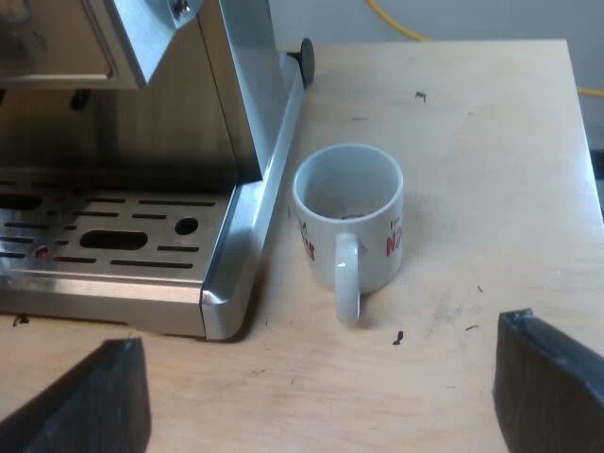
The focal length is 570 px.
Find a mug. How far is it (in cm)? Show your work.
Pixel: (350, 222)
Edges: (346, 143), (346, 324)
Size in pixels = 324 − 143 = 181 px
Physical size ≈ 14.0 cm
Depth = focal length × physical size ÷ size in pixels = 570 × 14.0 ÷ 181 = 44.1 cm
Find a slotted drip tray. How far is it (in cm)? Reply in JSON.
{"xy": [113, 241], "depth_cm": 47.0}
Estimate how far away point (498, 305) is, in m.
0.454
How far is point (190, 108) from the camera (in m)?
0.444
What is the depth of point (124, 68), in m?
0.292
